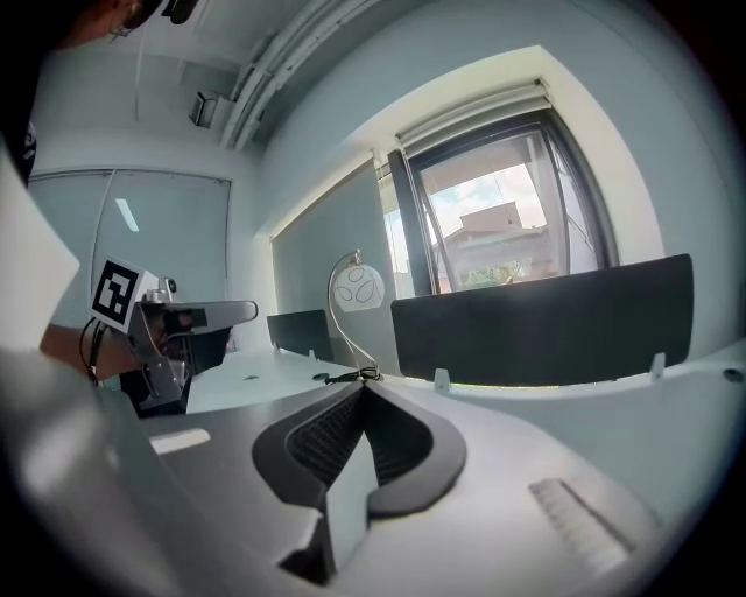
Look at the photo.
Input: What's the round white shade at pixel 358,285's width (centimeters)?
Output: 12.5 cm
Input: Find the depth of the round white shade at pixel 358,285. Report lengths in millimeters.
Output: 405 mm
